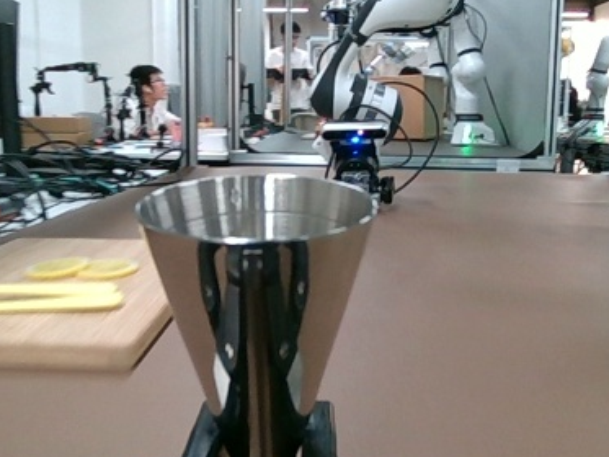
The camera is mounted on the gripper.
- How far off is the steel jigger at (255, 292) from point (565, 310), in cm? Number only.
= 50.3
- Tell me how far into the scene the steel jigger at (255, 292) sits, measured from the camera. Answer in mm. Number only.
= 111
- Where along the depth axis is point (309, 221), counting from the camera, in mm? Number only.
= 147
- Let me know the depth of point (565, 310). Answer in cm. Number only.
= 55.1
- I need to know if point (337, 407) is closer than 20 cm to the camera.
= no
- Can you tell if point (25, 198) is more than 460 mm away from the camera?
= yes
